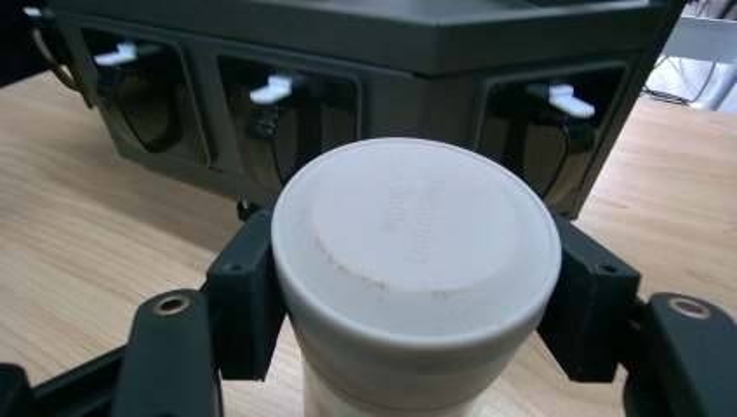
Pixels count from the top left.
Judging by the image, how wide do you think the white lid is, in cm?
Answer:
Roughly 5.6 cm
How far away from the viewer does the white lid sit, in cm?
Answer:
Roughly 7.3 cm
